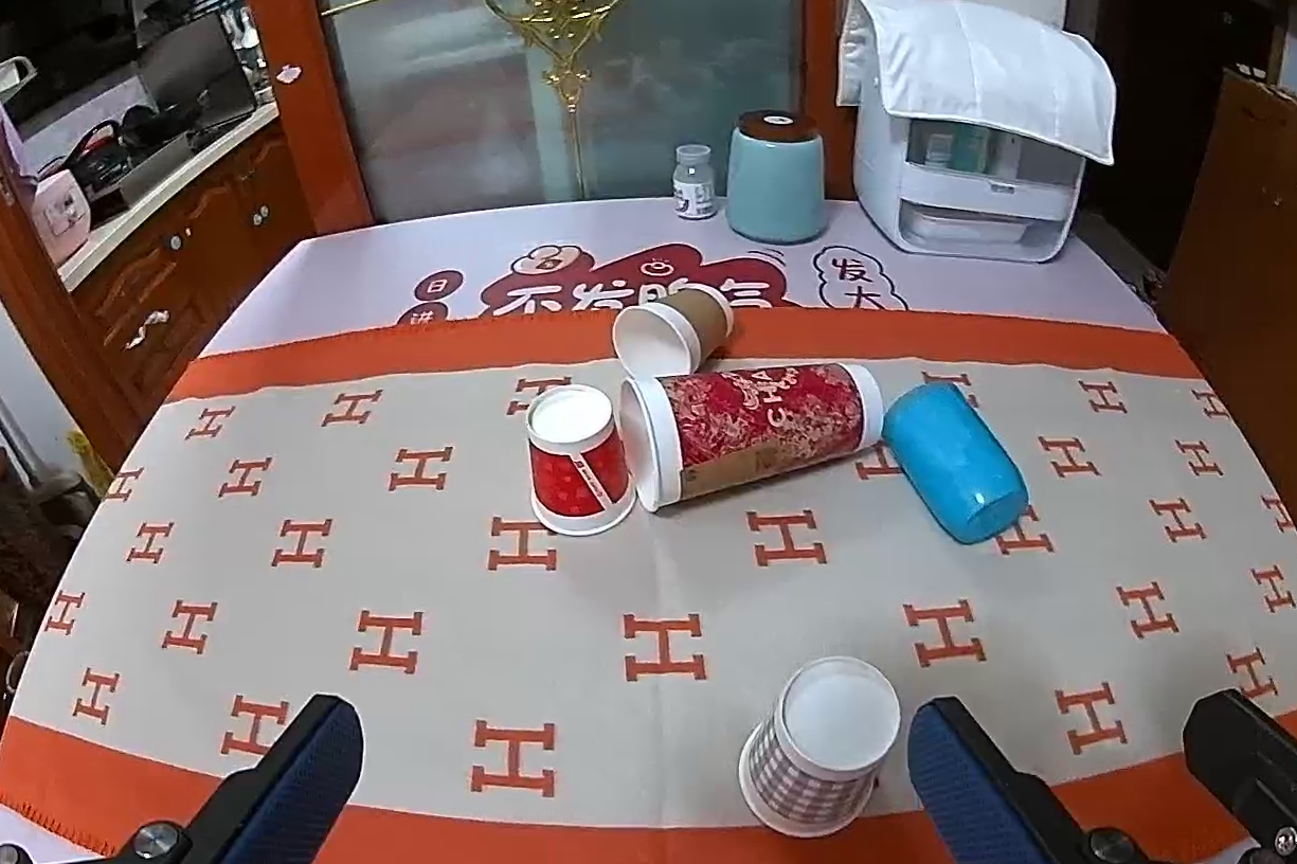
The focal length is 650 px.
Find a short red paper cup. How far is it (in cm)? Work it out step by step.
Location: (580, 482)
Endpoints: (558, 386), (591, 534)
Span in the image = √((591 - 558)² + (534 - 386)²) = 152 px
True span ≈ 9.7 cm
Depth = focal length × true span / span in the image = 650 × 9.7 / 152 = 41.5 cm
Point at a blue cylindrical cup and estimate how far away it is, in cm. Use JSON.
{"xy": [969, 482], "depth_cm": 37.1}
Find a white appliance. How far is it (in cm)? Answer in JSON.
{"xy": [987, 109], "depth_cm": 47.3}
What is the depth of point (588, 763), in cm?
32.9
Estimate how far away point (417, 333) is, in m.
0.59
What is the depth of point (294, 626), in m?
0.39
